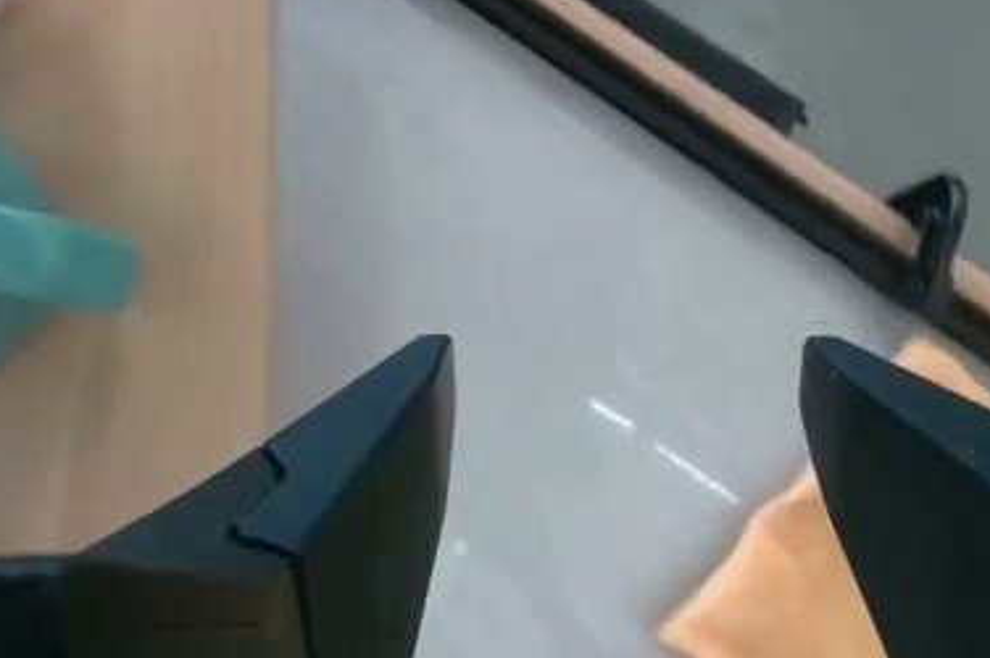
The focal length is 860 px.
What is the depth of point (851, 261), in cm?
46.9
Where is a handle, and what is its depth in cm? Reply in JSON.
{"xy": [3, 251], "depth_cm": 21.5}
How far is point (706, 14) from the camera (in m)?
1.48
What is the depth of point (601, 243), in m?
0.46
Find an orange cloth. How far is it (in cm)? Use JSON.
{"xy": [775, 632], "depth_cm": 39.2}
